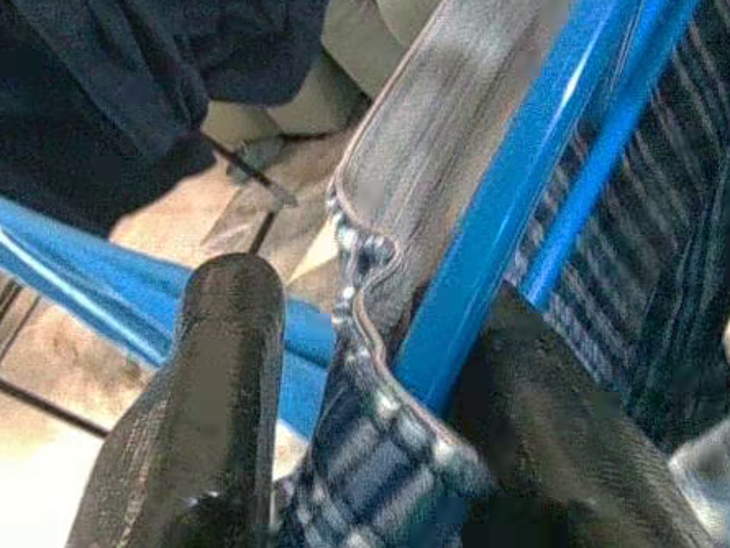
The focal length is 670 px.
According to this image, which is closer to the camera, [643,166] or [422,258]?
[422,258]

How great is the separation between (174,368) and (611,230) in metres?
0.13

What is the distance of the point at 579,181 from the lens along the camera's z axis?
0.11m

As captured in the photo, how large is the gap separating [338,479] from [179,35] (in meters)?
0.58

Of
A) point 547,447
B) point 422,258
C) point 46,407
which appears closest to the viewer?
point 547,447

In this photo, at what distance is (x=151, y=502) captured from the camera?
5.6cm

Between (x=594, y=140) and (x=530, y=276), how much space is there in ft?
0.09

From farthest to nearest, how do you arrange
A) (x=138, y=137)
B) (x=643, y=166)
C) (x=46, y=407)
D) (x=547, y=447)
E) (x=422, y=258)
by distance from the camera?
1. (x=46, y=407)
2. (x=138, y=137)
3. (x=643, y=166)
4. (x=422, y=258)
5. (x=547, y=447)

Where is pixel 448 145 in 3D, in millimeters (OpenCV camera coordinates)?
(12, -19, 101)

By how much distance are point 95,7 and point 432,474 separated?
1.851 ft

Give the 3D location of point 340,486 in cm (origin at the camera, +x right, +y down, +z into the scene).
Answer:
(-0.3, 2.2, 6.9)

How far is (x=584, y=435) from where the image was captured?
63 millimetres

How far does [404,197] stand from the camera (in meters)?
0.10

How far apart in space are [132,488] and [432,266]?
4.2cm

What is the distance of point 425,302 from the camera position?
7.4 centimetres

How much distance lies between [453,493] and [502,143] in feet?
0.14

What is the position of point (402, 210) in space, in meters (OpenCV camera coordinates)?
(0.005, -0.009, 0.092)

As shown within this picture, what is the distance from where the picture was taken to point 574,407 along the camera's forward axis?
6.5cm

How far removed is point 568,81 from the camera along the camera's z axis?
8.8cm

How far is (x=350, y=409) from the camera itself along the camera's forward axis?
0.225 feet

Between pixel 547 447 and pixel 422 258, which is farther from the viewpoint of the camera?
pixel 422 258

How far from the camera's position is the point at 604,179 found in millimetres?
109
